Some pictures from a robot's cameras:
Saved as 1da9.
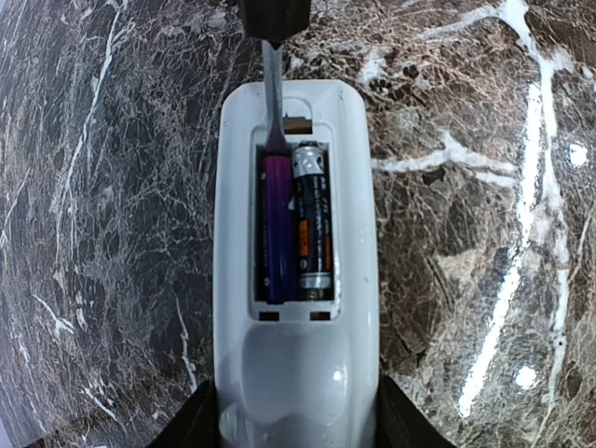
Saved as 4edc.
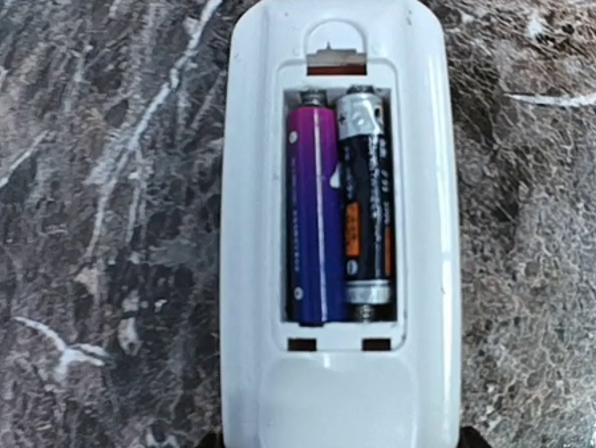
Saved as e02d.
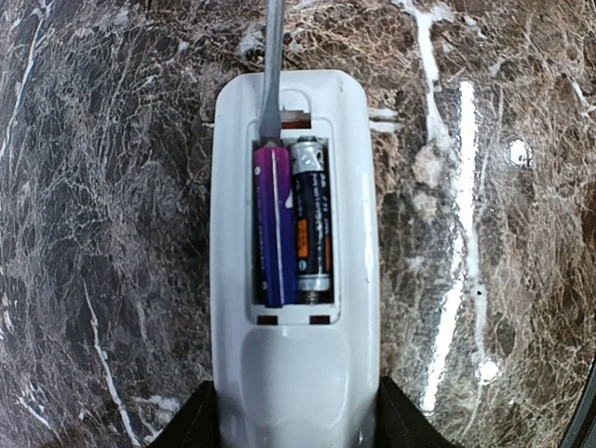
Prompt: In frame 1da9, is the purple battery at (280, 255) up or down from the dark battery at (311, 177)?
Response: down

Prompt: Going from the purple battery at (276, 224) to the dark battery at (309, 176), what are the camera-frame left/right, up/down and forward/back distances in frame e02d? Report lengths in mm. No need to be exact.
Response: 9 mm right, 13 mm up, 3 mm forward

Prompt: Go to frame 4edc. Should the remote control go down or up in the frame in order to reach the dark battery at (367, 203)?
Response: up

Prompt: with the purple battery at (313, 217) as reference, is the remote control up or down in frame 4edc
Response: down

